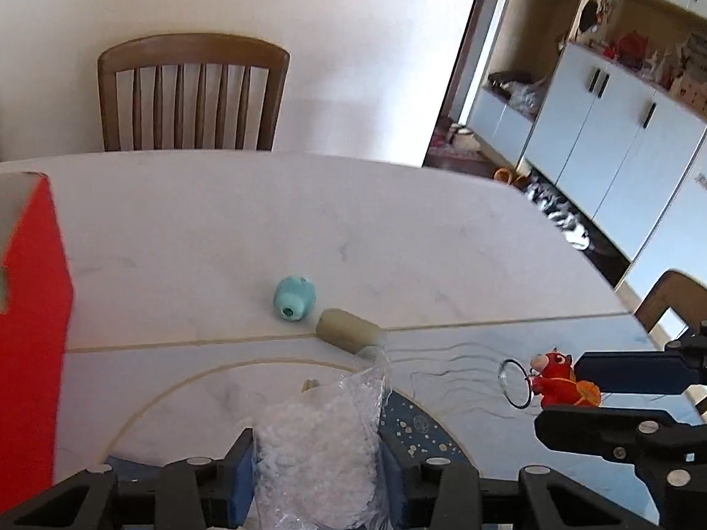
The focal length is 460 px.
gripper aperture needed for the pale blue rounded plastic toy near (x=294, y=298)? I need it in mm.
Maybe 31 mm.

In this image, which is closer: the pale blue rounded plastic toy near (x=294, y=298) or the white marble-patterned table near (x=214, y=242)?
That would be the pale blue rounded plastic toy.

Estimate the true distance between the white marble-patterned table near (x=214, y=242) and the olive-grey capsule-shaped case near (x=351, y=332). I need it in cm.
About 15.7 cm.

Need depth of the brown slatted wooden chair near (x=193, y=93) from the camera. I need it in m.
Maybe 0.996 m.

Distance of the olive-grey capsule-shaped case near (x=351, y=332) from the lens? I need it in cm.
The olive-grey capsule-shaped case near (x=351, y=332) sits about 32.7 cm away.

